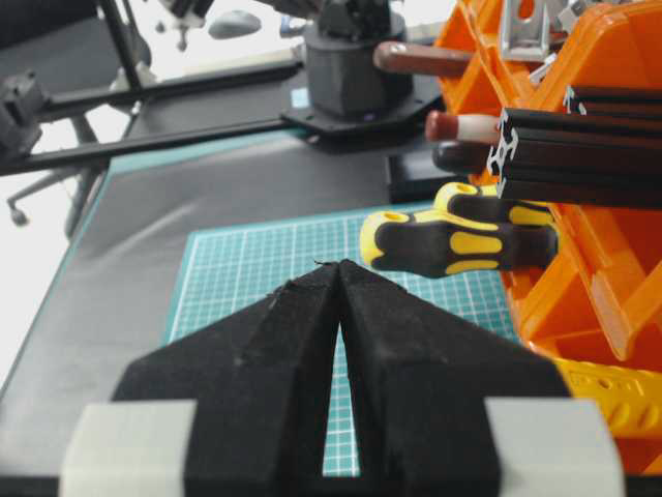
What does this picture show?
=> A black gripper reaches over a dark table with a green gridded mat, beside orange bins holding tools with yellow and black handles and some dark metal bars.
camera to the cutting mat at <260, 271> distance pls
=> 54.8 centimetres.
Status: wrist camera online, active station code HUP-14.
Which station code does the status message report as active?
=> The active station code is HUP-14.
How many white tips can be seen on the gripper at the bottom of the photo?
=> There are two white tips on the gripper.
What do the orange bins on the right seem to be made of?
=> Plastic
